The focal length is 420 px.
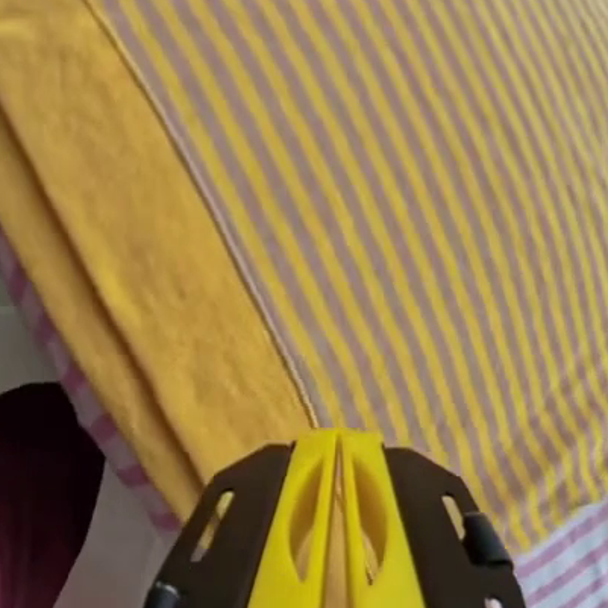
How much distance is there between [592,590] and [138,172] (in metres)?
0.535

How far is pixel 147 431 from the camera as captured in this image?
23.8cm

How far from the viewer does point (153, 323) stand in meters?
0.241

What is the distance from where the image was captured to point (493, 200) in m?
0.290

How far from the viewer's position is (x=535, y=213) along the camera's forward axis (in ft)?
0.967

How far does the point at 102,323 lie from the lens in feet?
0.780

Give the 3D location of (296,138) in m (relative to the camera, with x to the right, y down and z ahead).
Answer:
(-0.006, -0.104, 0.267)

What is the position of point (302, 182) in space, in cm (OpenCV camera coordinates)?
(-0.1, -7.5, 26.7)

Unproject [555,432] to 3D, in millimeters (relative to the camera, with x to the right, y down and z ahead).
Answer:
(198, 90, 287)

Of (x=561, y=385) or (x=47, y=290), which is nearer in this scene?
(x=47, y=290)

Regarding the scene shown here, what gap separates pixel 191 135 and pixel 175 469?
0.660 feet

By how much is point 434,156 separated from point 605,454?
27.1 cm

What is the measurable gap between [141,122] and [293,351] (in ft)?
0.556

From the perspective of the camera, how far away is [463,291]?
28.6 centimetres

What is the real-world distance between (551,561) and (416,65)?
1.396 feet

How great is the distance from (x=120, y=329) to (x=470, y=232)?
0.232 meters

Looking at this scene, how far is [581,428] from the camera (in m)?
0.285

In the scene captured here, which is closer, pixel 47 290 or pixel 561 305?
pixel 47 290

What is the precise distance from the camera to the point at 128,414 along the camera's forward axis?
9.32 inches

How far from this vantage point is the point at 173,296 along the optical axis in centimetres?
24.6
